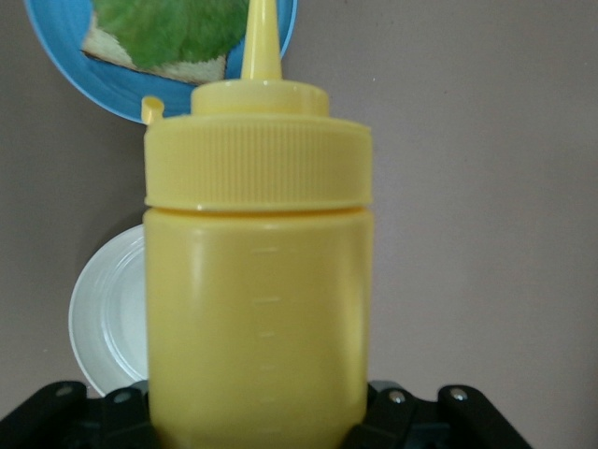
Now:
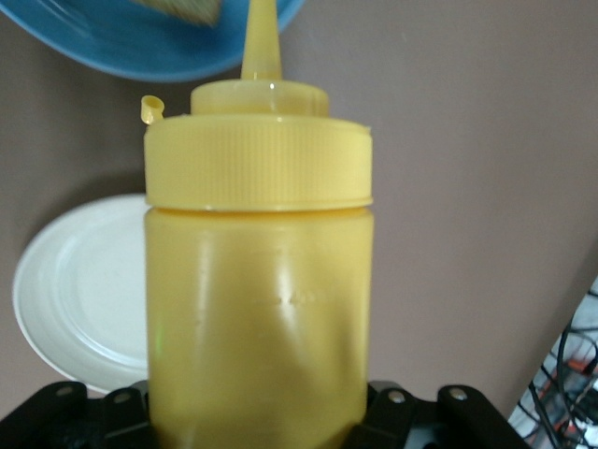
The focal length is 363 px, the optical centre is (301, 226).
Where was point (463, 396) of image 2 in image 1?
on the gripper
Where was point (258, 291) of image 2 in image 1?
moved
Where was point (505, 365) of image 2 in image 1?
[577, 413]
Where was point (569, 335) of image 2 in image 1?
out of view
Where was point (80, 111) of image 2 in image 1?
[129, 160]
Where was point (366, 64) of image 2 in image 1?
[346, 101]
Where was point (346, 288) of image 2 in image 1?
moved
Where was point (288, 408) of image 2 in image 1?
moved
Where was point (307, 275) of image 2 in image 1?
moved
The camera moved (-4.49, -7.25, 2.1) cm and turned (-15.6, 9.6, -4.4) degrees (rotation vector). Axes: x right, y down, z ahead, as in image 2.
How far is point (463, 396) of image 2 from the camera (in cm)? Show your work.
Match in image 1: it moves with the camera, so can't triangulate
Depth ≈ 10.0 cm
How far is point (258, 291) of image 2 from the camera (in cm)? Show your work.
Match in image 1: it moved, so can't triangulate
Depth ≈ 7.3 cm
